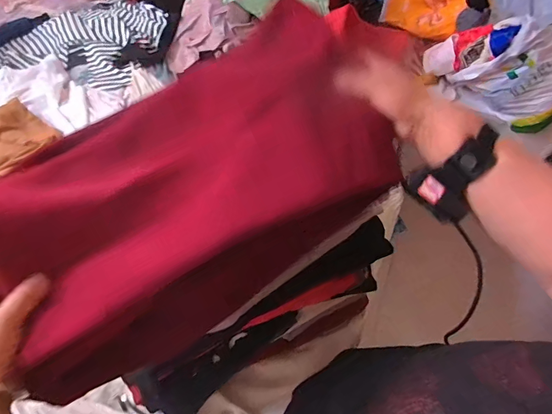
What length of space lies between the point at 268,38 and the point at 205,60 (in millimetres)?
803

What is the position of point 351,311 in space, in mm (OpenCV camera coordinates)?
(171, 238, 871)

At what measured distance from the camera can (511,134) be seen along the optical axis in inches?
50.30

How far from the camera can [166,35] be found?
1.195m

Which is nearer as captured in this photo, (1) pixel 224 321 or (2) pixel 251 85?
(2) pixel 251 85

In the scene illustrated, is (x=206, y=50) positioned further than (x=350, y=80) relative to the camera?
Yes

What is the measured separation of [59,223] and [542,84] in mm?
1295

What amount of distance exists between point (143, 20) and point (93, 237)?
1.043 meters

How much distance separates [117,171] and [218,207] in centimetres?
12.2

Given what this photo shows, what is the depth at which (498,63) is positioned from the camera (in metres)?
1.097

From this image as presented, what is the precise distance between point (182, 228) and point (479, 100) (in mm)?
1174

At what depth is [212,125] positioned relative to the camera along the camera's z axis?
0.446m

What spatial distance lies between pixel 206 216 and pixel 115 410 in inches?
21.61

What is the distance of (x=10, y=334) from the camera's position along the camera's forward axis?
0.354 meters

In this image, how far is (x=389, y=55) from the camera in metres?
1.178

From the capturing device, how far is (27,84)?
111.8 cm

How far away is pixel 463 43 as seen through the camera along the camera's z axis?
1206 mm

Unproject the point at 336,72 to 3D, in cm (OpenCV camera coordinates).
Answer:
(6.8, -15.2, 43.0)

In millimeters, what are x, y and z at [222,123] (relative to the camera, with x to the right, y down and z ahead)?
(-63, -97, 445)

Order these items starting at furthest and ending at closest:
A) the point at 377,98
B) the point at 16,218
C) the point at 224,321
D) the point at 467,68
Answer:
the point at 467,68 > the point at 224,321 > the point at 377,98 > the point at 16,218

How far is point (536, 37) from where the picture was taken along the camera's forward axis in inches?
42.99

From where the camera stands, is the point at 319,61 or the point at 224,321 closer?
the point at 319,61

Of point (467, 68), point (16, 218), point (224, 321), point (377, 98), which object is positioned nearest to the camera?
point (16, 218)
